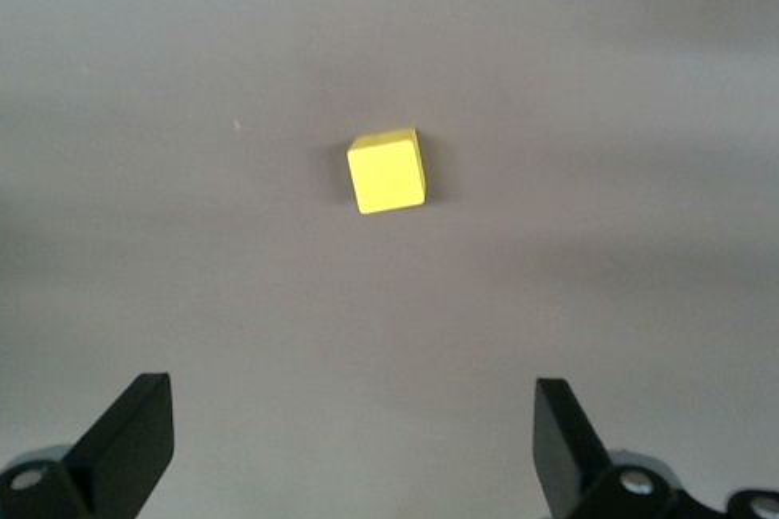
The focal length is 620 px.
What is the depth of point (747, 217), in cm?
49.8
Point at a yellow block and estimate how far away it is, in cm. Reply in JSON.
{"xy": [388, 171], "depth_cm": 45.4}
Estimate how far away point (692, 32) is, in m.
0.463
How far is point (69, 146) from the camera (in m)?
0.515
